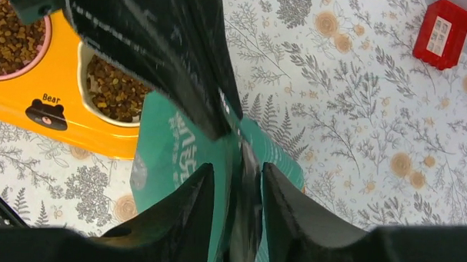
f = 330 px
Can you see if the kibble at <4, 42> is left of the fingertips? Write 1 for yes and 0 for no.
1
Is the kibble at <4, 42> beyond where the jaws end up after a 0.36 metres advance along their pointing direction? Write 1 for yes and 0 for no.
0
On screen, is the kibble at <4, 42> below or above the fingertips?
above
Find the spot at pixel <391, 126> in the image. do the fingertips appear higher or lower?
lower
